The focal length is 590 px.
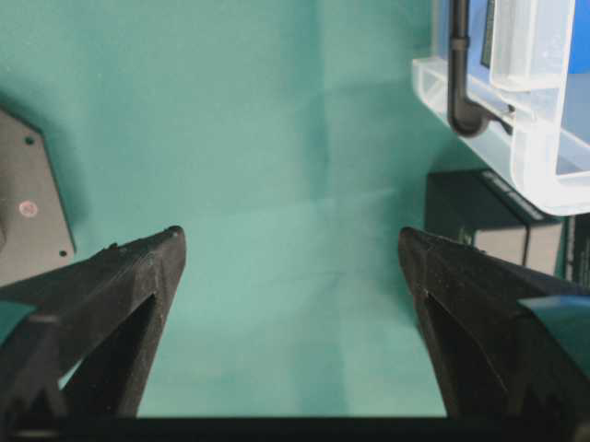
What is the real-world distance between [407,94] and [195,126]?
0.143 m

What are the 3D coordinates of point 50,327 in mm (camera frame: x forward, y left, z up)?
(93, 37, -18)

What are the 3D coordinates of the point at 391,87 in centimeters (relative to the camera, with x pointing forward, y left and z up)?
(39.3, -7.1, 8.6)

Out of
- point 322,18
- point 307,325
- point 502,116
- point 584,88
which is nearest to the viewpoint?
point 502,116

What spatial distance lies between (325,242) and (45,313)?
0.346 metres

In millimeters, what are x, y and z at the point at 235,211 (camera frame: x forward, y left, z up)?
(415, 35, 4)

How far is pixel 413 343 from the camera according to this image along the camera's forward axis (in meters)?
0.492

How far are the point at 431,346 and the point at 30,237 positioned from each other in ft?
1.055

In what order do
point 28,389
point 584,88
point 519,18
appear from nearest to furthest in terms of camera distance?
point 28,389 → point 519,18 → point 584,88

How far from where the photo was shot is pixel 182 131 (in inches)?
15.12

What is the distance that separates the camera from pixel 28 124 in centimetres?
35.5

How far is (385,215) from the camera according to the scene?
43.5 centimetres

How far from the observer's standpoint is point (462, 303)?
0.116 meters

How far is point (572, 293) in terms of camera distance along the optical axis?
10.7cm

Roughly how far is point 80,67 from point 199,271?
164 millimetres

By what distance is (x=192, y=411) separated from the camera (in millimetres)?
496

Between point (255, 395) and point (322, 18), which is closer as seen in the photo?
point (322, 18)

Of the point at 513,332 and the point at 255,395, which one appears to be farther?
the point at 255,395

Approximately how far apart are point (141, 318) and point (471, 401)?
0.077 m

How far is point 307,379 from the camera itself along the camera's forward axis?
0.496 meters

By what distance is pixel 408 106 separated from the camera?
400 millimetres

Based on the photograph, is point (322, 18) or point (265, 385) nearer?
point (322, 18)

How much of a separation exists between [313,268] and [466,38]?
216 mm
